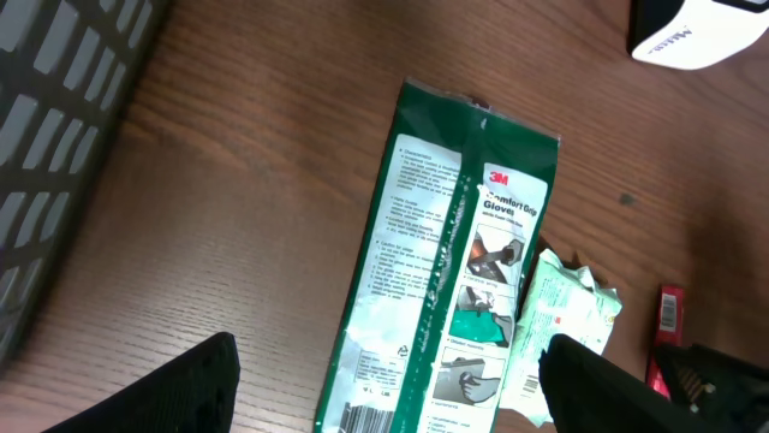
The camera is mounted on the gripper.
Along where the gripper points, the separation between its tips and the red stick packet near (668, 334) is 8 inches.
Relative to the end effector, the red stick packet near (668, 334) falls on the right.
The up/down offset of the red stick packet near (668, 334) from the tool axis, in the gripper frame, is 7 inches down.
